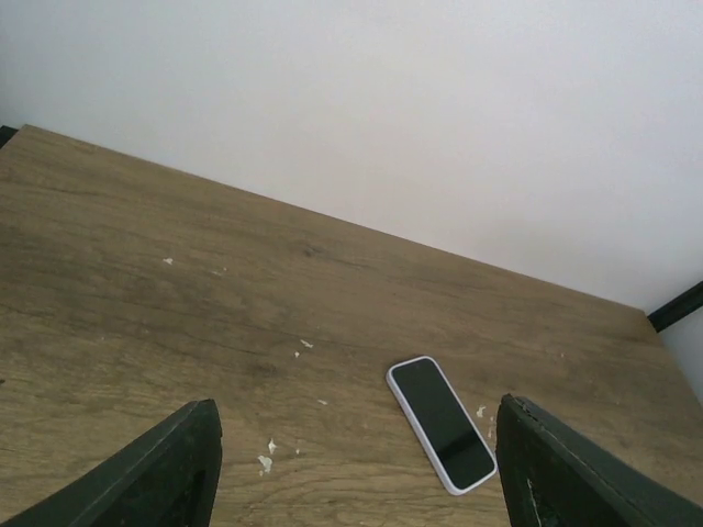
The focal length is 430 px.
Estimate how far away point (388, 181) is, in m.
0.63
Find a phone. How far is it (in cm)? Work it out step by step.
Position in the image: (459, 455)
Edges: (406, 361), (477, 485)
Span in pixels = √((477 - 406)² + (485 - 361)²) = 143 px
Physical span ≈ 15.2 cm
Depth = focal length · physical span / span in pixels = 430 · 15.2 / 143 = 45.7 cm
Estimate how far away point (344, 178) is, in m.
0.62
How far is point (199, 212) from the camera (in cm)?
55.9
